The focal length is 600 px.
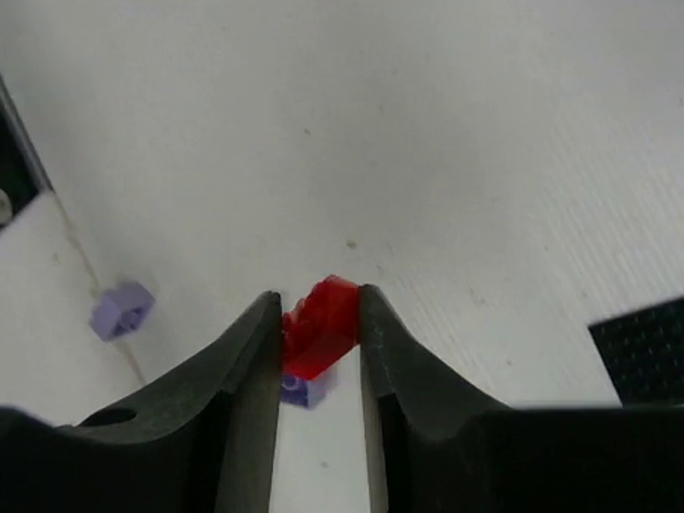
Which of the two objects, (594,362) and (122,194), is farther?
(122,194)

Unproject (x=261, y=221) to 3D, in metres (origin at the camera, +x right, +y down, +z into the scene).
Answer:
(-0.050, -0.022, 0.368)

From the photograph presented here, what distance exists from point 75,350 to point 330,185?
266 mm

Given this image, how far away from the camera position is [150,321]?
1.404ft

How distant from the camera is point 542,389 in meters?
0.307

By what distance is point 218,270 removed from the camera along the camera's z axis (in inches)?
15.40

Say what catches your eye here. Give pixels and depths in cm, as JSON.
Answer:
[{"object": "red brick", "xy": [321, 320], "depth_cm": 11.9}, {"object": "black plate", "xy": [662, 350], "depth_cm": 27.5}]

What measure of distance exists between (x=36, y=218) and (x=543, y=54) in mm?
393

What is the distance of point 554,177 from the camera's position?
284 mm

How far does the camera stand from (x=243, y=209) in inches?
14.69

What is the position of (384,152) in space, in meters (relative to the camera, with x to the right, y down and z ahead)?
(0.023, -0.057, 0.322)

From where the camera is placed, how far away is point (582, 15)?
26.5 cm

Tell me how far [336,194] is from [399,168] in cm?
4.2

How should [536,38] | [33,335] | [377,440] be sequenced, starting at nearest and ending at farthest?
[377,440] → [536,38] → [33,335]

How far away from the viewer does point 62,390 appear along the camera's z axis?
0.485 m

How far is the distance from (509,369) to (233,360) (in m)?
0.244

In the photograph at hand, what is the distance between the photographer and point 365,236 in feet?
1.106

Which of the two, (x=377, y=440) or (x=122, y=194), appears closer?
(x=377, y=440)
